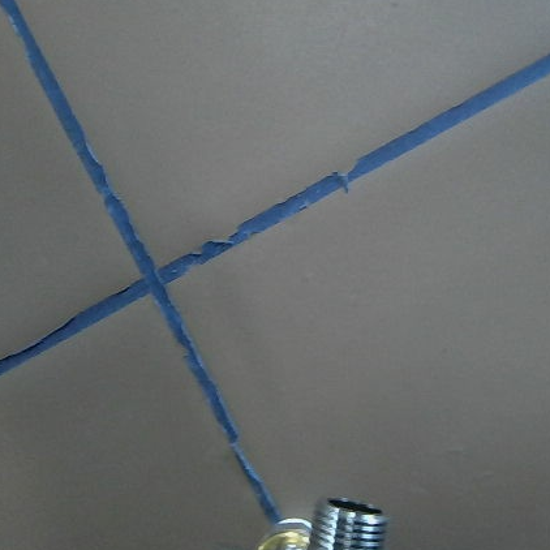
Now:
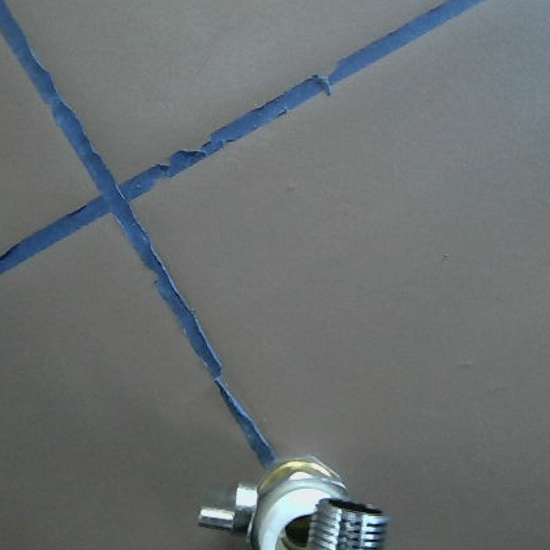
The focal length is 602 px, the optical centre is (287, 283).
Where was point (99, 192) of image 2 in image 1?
[141, 275]
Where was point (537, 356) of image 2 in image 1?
[525, 450]
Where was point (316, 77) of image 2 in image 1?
[335, 174]
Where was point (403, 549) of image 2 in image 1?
out of view
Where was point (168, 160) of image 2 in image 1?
[200, 249]
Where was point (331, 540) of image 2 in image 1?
moved
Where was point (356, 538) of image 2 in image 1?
moved
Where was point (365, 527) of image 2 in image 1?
moved
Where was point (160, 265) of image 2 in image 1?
[190, 342]
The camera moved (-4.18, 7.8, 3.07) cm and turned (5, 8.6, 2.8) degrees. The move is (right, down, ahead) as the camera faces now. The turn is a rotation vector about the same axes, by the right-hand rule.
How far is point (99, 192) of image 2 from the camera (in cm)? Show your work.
Match in image 1: (141, 275)
Lens distortion: small
Without the rotation = (141, 275) rotated by (-5, -8.6, -2.8) degrees = (41, 338)
Disparity in y = 338 - 192 = 146 px
Pixels from centre = 338 - 283 = 55 px
Depth = (focal length * move down - pixels from centre * move ahead) / disparity = (602 * 7.8 - 55 * 3.07) / 146 = (4695.6 - 168.85) / 146 = 4526.75 / 146 = 31.0 cm
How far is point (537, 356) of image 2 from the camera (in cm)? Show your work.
Match in image 1: (525, 450)
Lens distortion: small
Without the rotation = (525, 450) rotated by (-5, -8.6, -2.8) degrees = (439, 489)
Disparity in y = 489 - 356 = 133 px
Pixels from centre = 489 - 283 = 206 px
Depth = (focal length * move down - pixels from centre * move ahead) / disparity = (602 * 7.8 - 206 * 3.07) / 133 = (4695.6 - 632.42) / 133 = 4063.18 / 133 = 30.6 cm
